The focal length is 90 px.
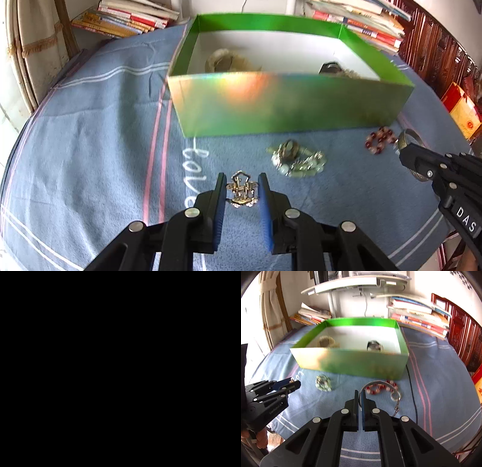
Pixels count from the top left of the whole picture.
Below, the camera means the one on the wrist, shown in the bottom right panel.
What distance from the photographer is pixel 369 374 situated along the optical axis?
0.195 m

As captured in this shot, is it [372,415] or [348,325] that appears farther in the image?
[348,325]

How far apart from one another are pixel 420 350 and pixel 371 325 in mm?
195

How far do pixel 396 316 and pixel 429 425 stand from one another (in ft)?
1.434

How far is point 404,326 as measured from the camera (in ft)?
1.195

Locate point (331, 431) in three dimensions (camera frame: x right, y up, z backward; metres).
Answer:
(-0.021, -0.045, -0.054)

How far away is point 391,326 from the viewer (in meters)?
0.295

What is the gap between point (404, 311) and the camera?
0.307 metres

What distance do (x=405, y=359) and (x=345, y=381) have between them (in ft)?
0.433

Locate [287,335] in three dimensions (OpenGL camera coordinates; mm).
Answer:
(-496, 231, -455)

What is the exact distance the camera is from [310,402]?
169 millimetres

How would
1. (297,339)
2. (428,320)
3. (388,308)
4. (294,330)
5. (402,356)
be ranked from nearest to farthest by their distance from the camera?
(402,356) < (428,320) < (388,308) < (297,339) < (294,330)

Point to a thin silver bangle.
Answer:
[381,390]

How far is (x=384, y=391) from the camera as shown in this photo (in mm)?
180

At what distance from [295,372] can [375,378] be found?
0.233 metres

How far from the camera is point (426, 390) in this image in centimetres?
16.7

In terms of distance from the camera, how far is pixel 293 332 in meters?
0.483

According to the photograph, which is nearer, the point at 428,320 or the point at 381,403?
the point at 381,403
